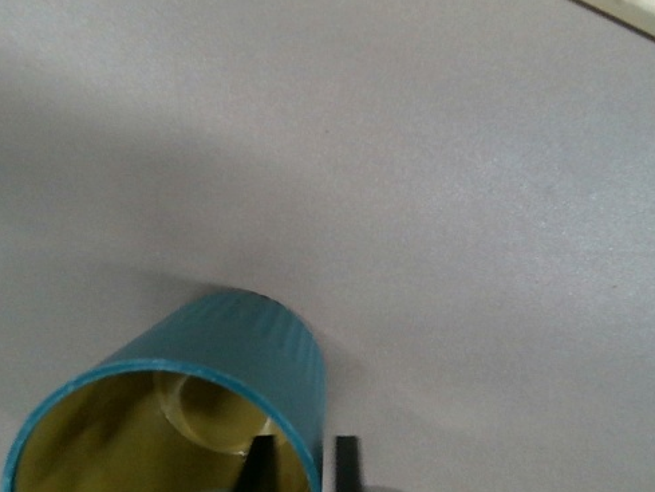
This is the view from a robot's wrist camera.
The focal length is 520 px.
**Find the distance between the spot at <551, 103> and the camera. Roughly is fine.**
about 20 centimetres

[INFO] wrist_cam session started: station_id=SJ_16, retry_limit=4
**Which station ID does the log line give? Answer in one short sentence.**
The station ID is SJ_16.

**Compute the depth of the spot at <608, 219> in camera coordinates. Roughly is fine.**
about 20 centimetres

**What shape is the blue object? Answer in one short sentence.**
It is a hollow cylinder with a round open end.

**What distance is the cup @ <212, 401> from the camera at? Roughly is fine.**
about 21 centimetres

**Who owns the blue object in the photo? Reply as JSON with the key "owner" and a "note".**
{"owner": null, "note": "The photo can't show who owns it."}

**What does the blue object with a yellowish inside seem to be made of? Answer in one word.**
Plastic

